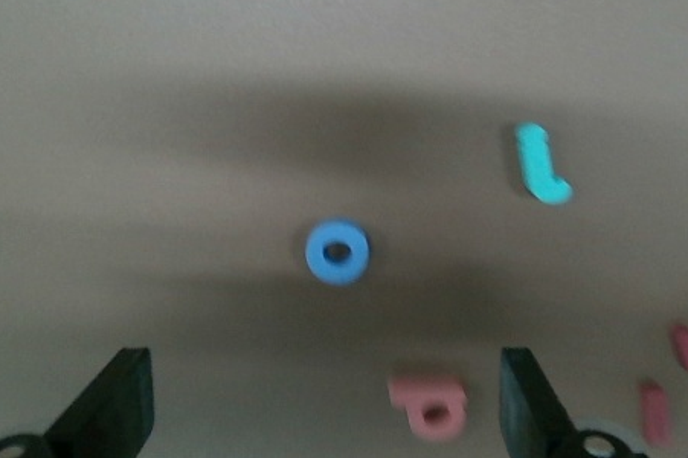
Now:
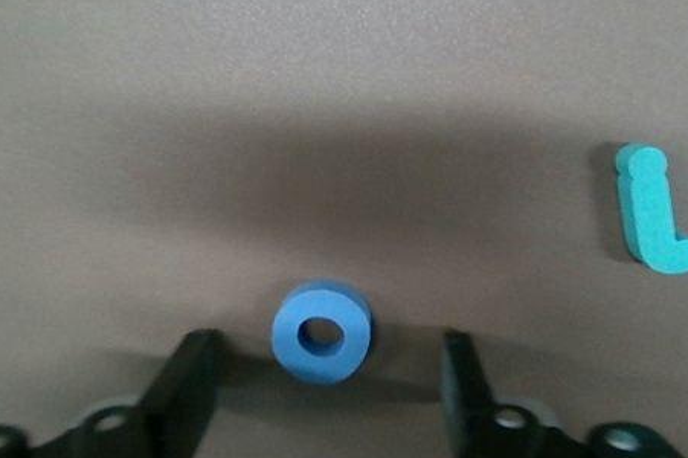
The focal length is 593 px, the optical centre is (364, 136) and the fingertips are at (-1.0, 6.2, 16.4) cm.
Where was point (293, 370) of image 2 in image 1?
[322, 277]
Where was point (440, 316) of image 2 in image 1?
[410, 239]
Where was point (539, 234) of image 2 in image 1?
[469, 180]
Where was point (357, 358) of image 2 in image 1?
[363, 265]
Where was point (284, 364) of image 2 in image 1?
[316, 274]
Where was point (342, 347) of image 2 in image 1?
[352, 259]
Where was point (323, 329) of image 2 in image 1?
[338, 249]
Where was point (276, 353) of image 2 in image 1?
[311, 268]
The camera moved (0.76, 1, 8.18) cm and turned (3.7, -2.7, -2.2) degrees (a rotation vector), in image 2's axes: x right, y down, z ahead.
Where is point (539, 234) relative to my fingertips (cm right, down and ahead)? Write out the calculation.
Match in image 1: (469, 180)
Lens distortion: small
Without the rotation = (469, 180) rotated by (-3.7, 2.7, 2.2) degrees = (496, 224)
Disparity in x = 496 - 539 = -43 px
Pixels from centre = 496 - 364 = 132 px
Depth = (focal length * move right - pixels from centre * move ahead) / disparity = (593 * 0.76 - 132 * 8.18) / (-43) = (450.68 - 1079.76) / (-43) = -629.08 / (-43) = 14.6 cm
Right of the camera = (x - centre x) * depth / focal length = (539 - 364) * 14.6 / 593 = 4.3 cm
Down from the camera = (y - centre y) * depth / focal length = (234 - 136) * 14.6 / 593 = 2.4 cm
Offset = (right, down, depth) - fingertips = (4.3, 2.4, 14.6) - (-1.0, 6.2, 16.4) = (5.3, -3.8, -1.8) cm
Between the fingers? no
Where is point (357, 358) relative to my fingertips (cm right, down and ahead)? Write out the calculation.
Match in image 1: (363, 265)
Lens distortion: small
Without the rotation = (363, 265) rotated by (-3.7, 2.7, 2.2) degrees = (385, 306)
Disparity in y = 306 - 358 = -52 px
Pixels from centre = 306 - 136 = 170 px
Depth = (focal length * move down - pixels from centre * move ahead) / disparity = (593 * 1 - 170 * 8.18) / (-52) = (593 - 1390.6) / (-52) = -797.6 / (-52) = 15.3 cm
Right of the camera = (x - centre x) * depth / focal length = (357 - 364) * 15.3 / 593 = -0.2 cm
Down from the camera = (y - centre y) * depth / focal length = (358 - 136) * 15.3 / 593 = 5.7 cm
Offset = (right, down, depth) - fingertips = (-0.2, 5.7, 15.3) - (-1.0, 6.2, 16.4) = (0.8, -0.5, -1.1) cm
Between the fingers? yes
